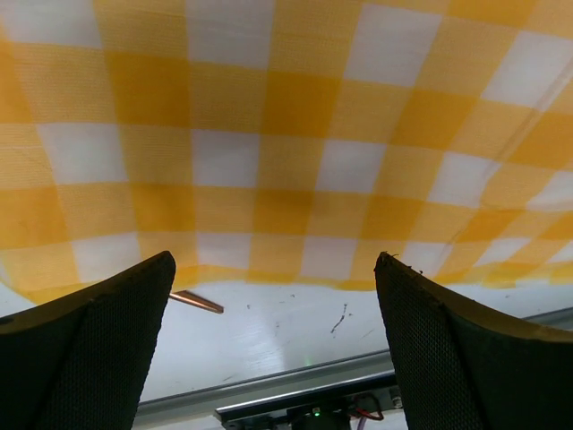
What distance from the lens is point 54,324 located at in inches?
2.94

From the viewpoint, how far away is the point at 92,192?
0.498 ft

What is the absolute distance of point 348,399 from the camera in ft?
1.206

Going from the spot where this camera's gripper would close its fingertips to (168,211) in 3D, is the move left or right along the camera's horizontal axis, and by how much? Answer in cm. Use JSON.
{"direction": "left", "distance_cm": 5.0}

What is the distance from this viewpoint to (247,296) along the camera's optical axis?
9.40 inches

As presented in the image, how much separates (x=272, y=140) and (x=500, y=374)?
0.114 m

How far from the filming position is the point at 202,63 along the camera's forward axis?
124mm

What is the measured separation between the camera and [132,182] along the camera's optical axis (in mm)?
152

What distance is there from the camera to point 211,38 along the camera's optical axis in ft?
0.388

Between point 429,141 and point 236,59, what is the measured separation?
0.091 meters

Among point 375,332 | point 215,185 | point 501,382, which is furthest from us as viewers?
point 375,332

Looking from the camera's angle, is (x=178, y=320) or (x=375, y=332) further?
(x=375, y=332)

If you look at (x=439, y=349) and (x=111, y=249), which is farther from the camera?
(x=111, y=249)

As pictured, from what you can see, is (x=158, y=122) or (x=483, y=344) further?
(x=158, y=122)

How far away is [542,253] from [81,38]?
0.263 meters

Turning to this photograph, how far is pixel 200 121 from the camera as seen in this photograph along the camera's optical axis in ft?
0.455

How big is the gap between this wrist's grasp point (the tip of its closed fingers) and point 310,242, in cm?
5.1

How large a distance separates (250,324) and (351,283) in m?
0.085

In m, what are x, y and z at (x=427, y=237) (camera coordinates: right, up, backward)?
(0.081, -0.011, -0.202)

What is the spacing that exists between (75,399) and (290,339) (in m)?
0.219

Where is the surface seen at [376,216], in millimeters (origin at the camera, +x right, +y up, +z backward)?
(47, 1, -185)

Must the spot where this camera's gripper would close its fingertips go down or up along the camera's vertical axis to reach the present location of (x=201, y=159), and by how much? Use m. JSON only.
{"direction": "up", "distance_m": 0.042}

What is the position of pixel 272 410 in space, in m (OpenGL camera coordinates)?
(-0.014, -0.200, -0.363)

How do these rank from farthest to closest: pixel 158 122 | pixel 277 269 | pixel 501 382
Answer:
pixel 277 269
pixel 158 122
pixel 501 382

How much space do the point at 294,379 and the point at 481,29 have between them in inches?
12.41

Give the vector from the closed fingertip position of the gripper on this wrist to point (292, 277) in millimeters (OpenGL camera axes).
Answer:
(10, -20, -72)

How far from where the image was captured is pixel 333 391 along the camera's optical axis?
1.179 feet
